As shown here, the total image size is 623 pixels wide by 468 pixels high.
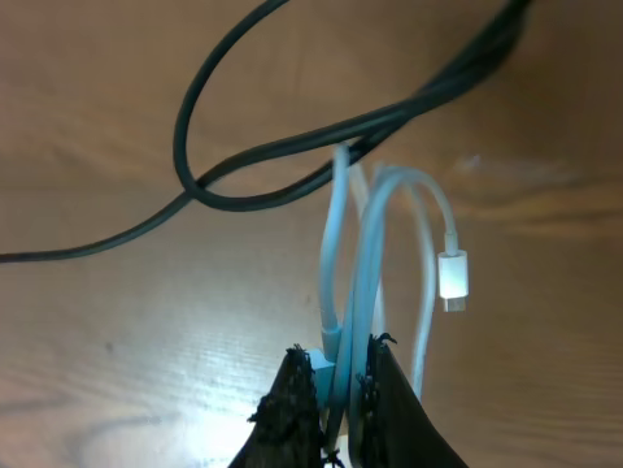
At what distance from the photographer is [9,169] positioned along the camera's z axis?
1.096 feet

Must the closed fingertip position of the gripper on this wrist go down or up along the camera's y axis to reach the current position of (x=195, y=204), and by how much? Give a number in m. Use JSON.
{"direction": "up", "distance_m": 0.057}

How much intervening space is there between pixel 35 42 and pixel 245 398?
320mm

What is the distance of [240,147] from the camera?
320 mm

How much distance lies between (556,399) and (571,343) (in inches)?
1.71

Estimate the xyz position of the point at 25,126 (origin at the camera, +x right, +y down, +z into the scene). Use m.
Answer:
(-0.223, -0.083, 0.332)

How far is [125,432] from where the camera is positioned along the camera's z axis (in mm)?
334

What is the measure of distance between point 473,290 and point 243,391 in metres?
0.190

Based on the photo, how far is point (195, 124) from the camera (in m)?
0.322

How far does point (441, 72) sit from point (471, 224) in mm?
115

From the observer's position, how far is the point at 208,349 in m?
0.326

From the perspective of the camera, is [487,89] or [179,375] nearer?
[487,89]

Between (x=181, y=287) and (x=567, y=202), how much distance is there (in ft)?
0.974

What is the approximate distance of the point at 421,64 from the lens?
30.8cm

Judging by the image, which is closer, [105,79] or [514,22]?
[514,22]

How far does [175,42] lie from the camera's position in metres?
0.321

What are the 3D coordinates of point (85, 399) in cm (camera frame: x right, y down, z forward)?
(-17.8, 13.0, 33.5)

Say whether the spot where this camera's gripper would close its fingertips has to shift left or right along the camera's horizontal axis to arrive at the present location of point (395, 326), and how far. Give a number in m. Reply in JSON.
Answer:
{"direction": "right", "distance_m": 0.060}

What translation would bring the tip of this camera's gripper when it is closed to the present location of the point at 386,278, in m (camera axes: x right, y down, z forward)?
(0.053, -0.001, 0.220)

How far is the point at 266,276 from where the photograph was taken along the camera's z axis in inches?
12.64

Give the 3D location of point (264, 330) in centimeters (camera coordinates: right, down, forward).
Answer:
(-3.6, 7.4, 32.3)

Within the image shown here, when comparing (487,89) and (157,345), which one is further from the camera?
(157,345)

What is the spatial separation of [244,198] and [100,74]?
0.147m

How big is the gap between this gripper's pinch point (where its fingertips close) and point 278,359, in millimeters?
237

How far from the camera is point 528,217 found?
305 mm
